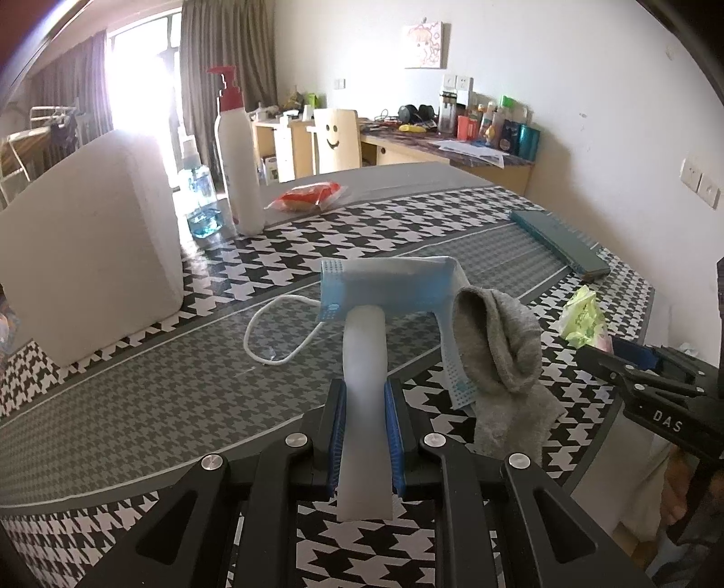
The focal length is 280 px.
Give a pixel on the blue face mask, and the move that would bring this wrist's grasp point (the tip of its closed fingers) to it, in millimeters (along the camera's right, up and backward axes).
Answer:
(389, 287), offset (16, 52, -39)

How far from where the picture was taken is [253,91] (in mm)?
2465

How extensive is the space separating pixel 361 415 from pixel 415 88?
5.669ft

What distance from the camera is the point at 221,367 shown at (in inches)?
6.72

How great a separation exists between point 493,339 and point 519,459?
2.98 inches

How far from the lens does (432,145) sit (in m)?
0.765

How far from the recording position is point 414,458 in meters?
0.074

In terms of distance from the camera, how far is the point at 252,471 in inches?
2.59

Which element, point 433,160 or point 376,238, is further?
point 433,160

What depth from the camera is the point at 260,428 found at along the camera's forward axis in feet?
0.468

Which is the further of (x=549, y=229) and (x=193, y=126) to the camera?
(x=193, y=126)

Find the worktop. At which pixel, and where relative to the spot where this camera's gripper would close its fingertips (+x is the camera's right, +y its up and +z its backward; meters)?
[135, 398], offset (-0.165, -0.025, -0.014)

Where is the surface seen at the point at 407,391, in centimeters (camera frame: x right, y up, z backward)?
(2.6, -4.6, -16.4)

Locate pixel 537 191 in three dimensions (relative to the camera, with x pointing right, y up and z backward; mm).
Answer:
(750, 537, -951)

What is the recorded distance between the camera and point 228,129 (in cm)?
21.2

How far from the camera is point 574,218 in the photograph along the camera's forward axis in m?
0.856

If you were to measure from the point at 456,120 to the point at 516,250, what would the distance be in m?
1.062

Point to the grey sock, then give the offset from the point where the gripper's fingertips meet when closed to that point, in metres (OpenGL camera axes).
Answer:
(497, 357), offset (0.067, 0.014, 0.003)

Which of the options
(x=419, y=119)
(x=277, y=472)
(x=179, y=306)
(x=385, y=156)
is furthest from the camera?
(x=419, y=119)

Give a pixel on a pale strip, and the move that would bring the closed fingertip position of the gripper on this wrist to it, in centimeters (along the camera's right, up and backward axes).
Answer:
[364,407], offset (0.0, -0.5, 1.3)

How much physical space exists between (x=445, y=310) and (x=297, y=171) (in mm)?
1810
